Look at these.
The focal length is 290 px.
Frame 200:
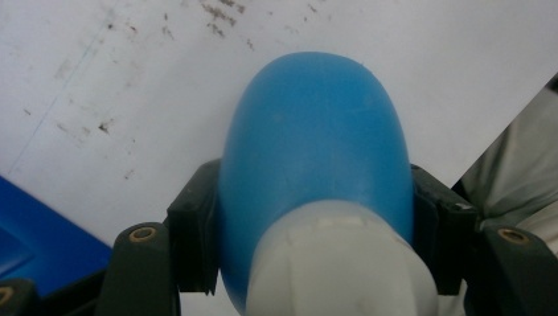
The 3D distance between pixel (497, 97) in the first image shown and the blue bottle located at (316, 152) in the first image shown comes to 9.2 in.
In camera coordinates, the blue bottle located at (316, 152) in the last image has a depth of 3.0 in.
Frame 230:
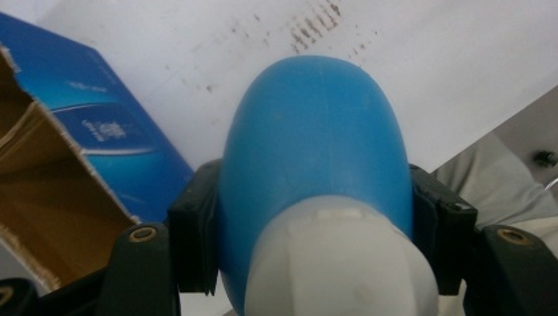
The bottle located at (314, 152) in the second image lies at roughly 3.0 in from the camera.
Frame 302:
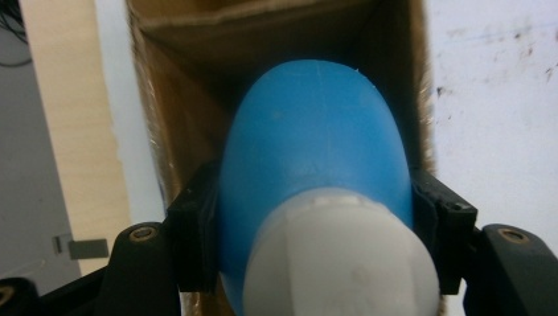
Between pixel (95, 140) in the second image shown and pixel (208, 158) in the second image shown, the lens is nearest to pixel (95, 140) in the second image shown.
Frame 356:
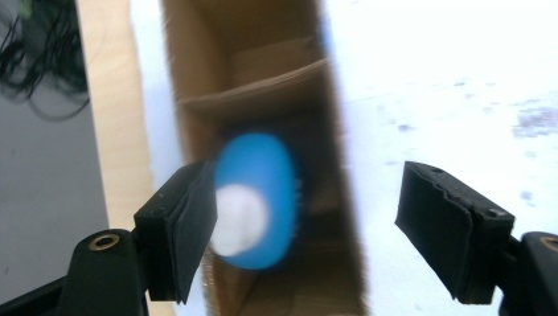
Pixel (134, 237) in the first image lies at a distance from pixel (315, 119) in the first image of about 2.2 in.
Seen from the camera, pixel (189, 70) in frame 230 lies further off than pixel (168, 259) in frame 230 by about 11.6 in.
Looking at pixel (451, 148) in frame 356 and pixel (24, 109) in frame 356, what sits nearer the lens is pixel (451, 148) in frame 356.
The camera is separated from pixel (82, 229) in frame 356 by 39.8 in.
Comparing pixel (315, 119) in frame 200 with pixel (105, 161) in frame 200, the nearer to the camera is pixel (315, 119) in frame 200.
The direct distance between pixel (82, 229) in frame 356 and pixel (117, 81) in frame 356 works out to 34.7 in.
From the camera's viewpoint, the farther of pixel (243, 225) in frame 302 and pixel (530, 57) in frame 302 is pixel (530, 57) in frame 302.
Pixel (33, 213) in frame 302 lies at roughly 36.8 in from the camera.
